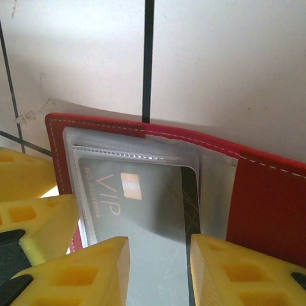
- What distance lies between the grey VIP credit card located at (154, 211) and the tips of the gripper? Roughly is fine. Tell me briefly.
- The grey VIP credit card located at (154, 211) lies roughly 2 cm from the fingertips.
